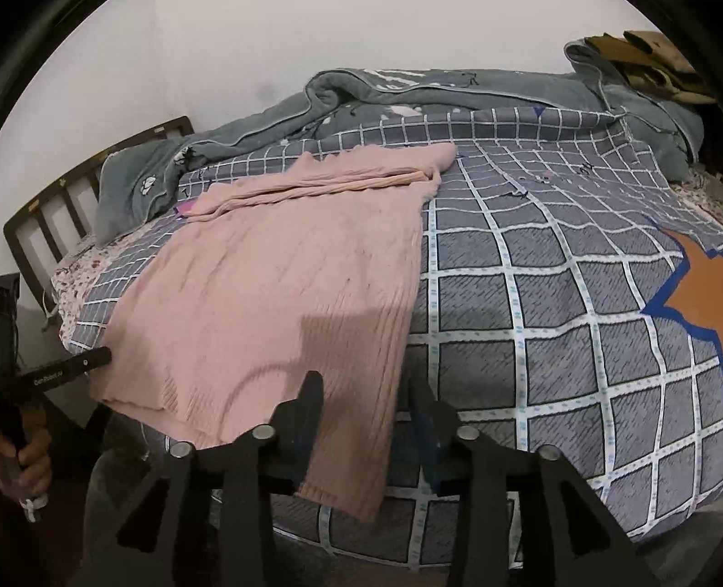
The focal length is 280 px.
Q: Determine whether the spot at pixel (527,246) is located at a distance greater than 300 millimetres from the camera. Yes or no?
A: No
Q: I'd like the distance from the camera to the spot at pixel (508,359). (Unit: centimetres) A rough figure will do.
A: 11 centimetres
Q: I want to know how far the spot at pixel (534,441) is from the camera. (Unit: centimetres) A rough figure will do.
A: 9 centimetres
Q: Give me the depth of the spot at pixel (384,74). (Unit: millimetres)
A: 561 millimetres
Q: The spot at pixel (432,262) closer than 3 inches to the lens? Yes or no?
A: No
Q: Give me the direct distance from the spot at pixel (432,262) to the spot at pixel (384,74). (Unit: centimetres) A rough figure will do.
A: 68 centimetres
